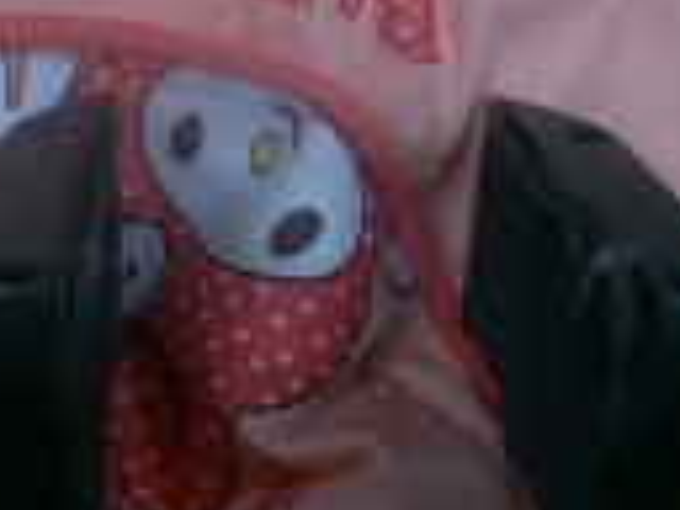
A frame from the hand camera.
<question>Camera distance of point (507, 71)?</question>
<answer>Approximately 0.106 m</answer>
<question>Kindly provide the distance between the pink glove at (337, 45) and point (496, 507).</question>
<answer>Approximately 0.041 m</answer>
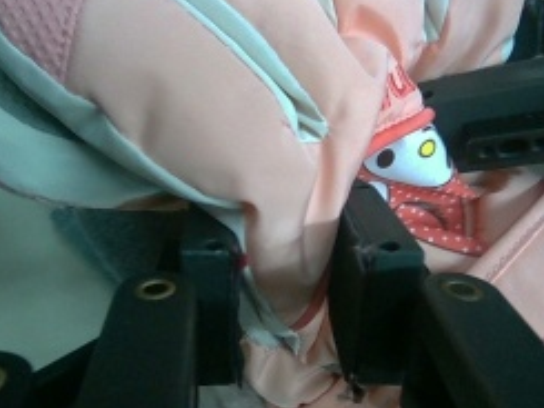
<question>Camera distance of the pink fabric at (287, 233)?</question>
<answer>Approximately 0.079 m</answer>
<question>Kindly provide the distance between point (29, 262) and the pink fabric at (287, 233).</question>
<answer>Approximately 0.109 m</answer>
